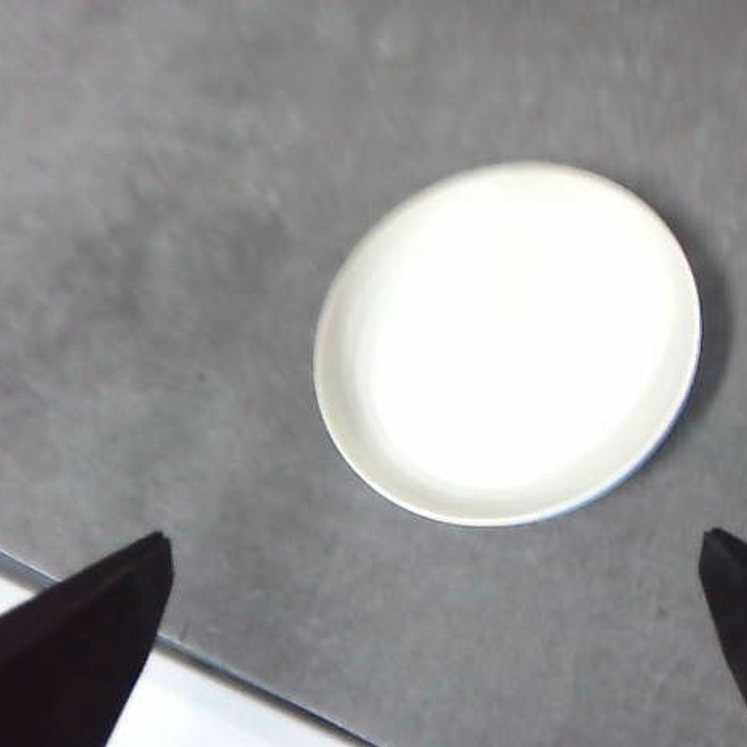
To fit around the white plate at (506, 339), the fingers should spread 21 cm.
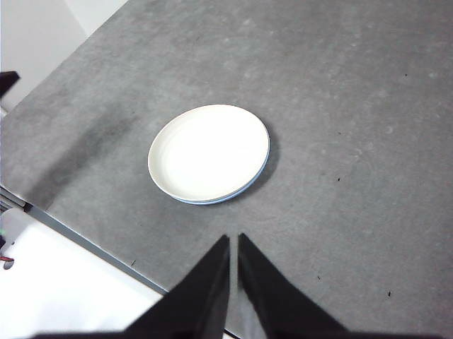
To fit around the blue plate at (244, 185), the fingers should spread 21 cm.
